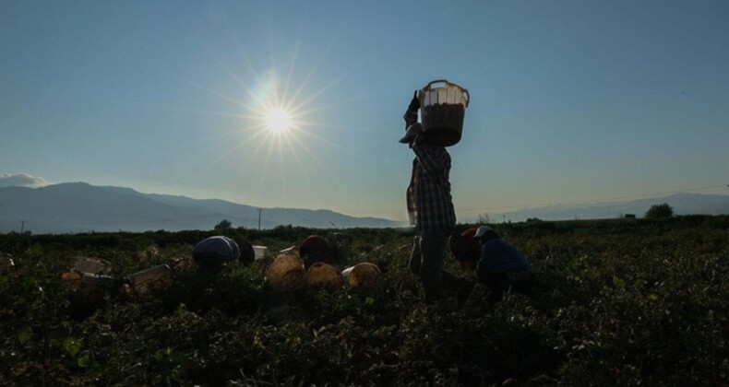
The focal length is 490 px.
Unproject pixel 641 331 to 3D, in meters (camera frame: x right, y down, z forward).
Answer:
(1.75, 0.87, 3.10)

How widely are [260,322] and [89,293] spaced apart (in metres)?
3.01

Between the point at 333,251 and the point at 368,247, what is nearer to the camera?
the point at 333,251

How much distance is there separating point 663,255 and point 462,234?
194 inches

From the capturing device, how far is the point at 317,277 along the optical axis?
20.8 ft

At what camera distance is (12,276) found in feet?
17.6

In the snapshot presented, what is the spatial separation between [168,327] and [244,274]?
2.19 metres

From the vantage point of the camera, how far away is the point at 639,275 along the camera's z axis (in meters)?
6.04

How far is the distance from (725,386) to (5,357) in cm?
402

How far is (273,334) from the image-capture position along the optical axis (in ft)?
12.1

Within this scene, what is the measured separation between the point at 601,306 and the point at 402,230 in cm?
1945

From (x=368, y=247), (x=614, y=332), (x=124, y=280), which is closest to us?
(x=614, y=332)

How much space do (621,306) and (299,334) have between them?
2299 mm

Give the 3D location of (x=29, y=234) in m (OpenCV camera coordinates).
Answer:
(-11.45, 1.40, 16.73)

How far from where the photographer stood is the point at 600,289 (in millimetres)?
5512

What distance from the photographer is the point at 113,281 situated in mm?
6195

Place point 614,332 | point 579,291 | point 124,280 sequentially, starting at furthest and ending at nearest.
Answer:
point 124,280 > point 579,291 > point 614,332

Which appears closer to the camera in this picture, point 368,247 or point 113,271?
point 113,271

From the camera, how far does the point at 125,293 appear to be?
6078 millimetres

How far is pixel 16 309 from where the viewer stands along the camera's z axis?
4867 mm

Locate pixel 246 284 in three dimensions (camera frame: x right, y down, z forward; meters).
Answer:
(-1.47, 1.14, 6.14)

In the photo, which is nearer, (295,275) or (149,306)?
(149,306)

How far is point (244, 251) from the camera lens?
9250 mm
